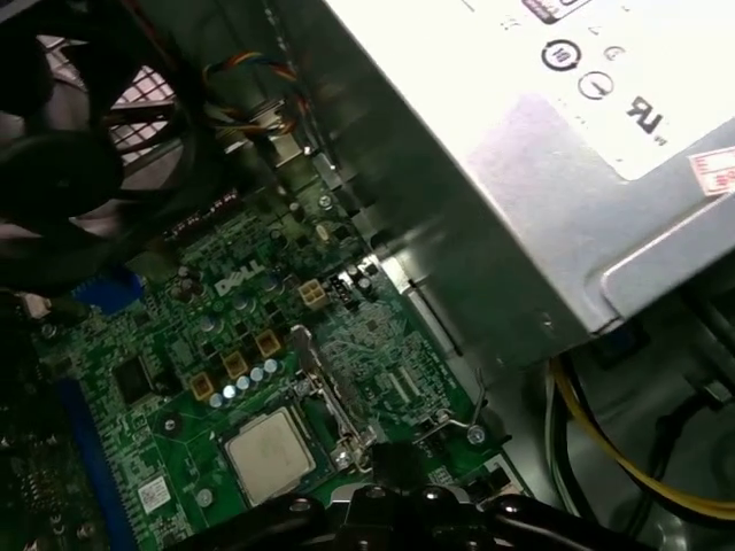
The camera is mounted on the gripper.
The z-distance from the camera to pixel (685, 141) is 69 mm.
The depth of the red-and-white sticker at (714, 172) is 67 mm.
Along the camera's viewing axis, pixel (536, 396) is 199 mm out.
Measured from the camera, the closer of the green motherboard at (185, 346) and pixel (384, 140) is pixel (384, 140).
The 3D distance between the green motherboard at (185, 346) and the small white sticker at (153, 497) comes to 70 mm.
